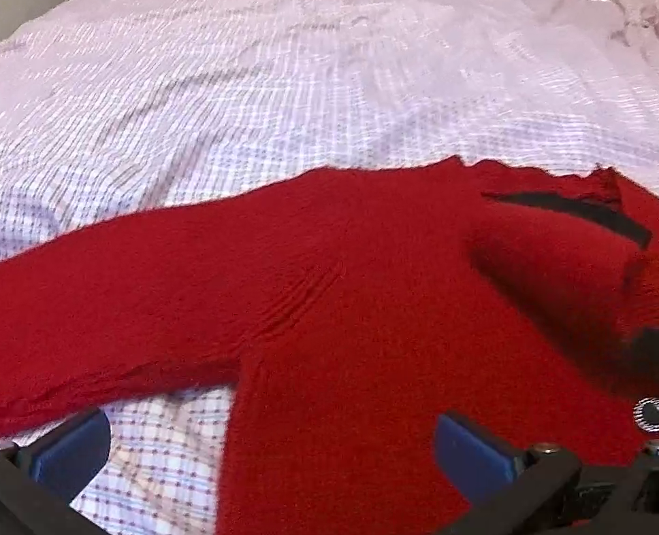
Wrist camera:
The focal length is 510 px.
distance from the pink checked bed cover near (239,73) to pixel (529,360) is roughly 440 millimeters
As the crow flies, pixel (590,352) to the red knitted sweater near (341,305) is 136 millimeters.
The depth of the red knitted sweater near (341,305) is 266 millimeters.
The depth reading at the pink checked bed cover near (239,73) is 533 millimeters.
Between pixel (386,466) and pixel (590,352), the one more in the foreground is pixel (386,466).
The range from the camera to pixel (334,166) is 385 millimeters.
